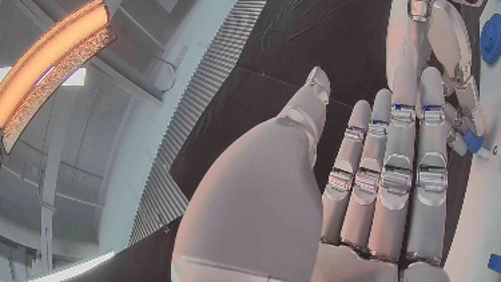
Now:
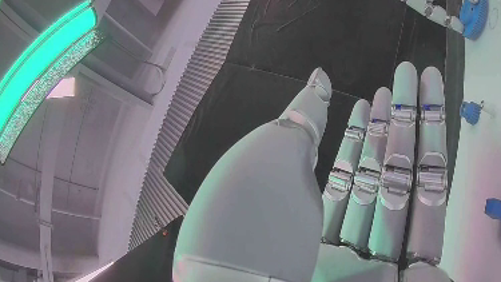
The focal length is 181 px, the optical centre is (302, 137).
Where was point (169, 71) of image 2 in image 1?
[180, 69]
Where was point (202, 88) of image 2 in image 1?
[212, 90]
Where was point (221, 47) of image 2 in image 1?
[232, 50]
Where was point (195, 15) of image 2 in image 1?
[209, 16]
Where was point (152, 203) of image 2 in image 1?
[157, 199]
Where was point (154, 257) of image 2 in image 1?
[155, 252]
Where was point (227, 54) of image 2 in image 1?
[239, 58]
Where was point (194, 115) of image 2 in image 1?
[202, 116]
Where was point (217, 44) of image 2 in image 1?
[228, 47]
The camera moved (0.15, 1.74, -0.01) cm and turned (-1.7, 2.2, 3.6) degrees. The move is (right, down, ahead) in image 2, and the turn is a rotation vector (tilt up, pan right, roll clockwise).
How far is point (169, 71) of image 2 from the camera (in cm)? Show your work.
Same point in image 1: (180, 69)
Lens distortion: too large to triangulate
Depth ~ 156.4 cm
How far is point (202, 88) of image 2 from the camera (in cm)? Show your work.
Same point in image 1: (212, 90)
Lens distortion: too large to triangulate
Depth ~ 134.1 cm
